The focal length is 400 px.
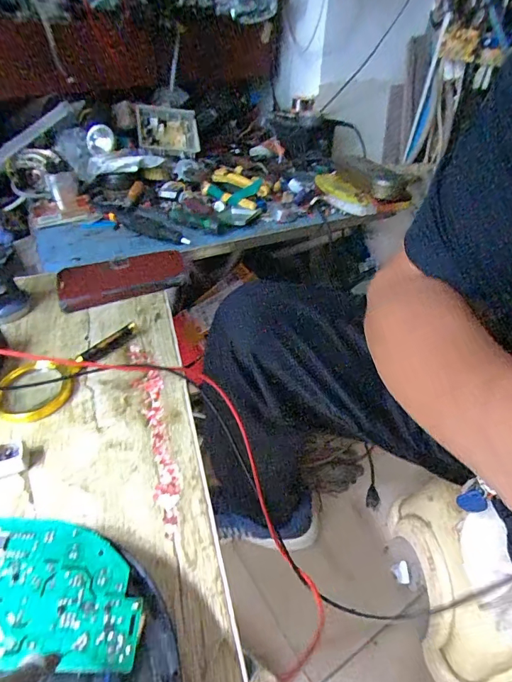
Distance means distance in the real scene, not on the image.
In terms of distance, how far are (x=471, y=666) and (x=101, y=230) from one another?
0.860m

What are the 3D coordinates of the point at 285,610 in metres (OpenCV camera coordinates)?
(0.050, 0.460, 0.677)

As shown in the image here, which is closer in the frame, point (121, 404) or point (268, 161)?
point (121, 404)

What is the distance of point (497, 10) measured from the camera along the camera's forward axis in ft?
3.093

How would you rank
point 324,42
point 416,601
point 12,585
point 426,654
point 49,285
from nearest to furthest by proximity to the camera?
1. point 12,585
2. point 49,285
3. point 426,654
4. point 416,601
5. point 324,42

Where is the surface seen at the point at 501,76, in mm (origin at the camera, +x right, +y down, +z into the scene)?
(621, -672, 1006)

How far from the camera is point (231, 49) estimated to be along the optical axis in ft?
3.133

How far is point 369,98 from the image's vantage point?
104.7 centimetres

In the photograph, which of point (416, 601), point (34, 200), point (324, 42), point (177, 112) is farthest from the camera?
point (324, 42)

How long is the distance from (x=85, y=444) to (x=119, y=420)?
0.035m

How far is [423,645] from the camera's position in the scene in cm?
60.7

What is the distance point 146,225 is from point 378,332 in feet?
1.616

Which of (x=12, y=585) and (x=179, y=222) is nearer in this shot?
(x=12, y=585)

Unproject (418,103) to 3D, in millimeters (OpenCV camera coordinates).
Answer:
(460, -676, 1127)

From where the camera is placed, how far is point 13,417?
0.365 m

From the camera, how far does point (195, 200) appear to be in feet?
2.444

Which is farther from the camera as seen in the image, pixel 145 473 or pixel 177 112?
pixel 177 112

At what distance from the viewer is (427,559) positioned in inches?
23.87

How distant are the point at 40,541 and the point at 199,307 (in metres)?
0.642

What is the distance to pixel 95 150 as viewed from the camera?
73.7 cm

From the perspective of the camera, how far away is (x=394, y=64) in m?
1.025

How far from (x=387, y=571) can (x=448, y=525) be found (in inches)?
7.65

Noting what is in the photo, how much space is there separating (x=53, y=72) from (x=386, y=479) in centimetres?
98.6
